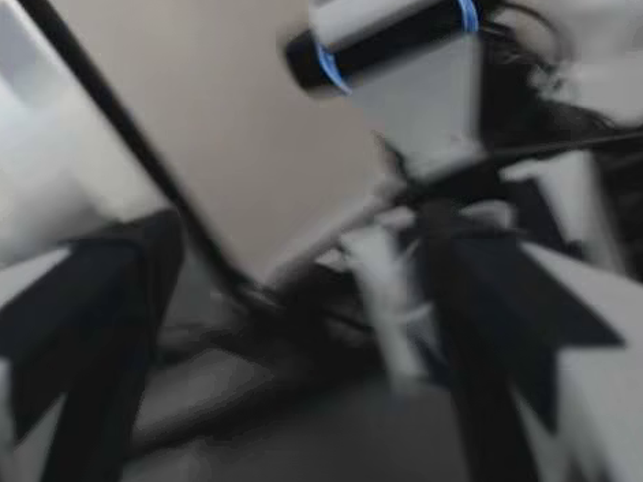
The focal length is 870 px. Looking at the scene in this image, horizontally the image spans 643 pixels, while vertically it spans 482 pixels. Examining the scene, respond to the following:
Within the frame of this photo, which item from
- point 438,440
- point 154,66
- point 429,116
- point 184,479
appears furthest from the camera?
point 154,66

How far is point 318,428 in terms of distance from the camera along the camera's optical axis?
66.6cm

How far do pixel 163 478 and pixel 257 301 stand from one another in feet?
0.815

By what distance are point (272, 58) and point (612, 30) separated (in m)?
0.357

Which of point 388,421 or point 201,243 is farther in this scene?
point 201,243

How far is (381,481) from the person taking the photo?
1.831ft

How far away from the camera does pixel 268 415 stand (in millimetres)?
732

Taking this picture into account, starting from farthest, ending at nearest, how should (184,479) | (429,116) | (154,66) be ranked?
(154,66), (184,479), (429,116)

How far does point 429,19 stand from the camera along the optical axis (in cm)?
32.4

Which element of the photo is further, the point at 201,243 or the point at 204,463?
the point at 201,243

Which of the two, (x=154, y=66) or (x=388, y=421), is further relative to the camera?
(x=154, y=66)

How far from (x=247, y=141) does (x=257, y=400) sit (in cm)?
31.9

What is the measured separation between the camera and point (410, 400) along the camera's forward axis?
0.628m

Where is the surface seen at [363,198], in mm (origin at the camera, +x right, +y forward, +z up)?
(46, 965, 47)

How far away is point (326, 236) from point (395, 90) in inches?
24.60

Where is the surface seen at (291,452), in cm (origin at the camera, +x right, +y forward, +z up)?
(-2.3, 65.2, -15.8)

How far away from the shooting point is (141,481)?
2.453 ft

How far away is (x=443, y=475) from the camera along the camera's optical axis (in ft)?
1.729

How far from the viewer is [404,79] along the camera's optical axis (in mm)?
339

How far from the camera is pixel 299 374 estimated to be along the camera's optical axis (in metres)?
0.747

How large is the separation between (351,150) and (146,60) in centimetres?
24.1

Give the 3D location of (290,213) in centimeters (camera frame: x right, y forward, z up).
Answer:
(-3.5, 97.5, 3.1)

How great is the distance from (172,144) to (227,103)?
75 mm
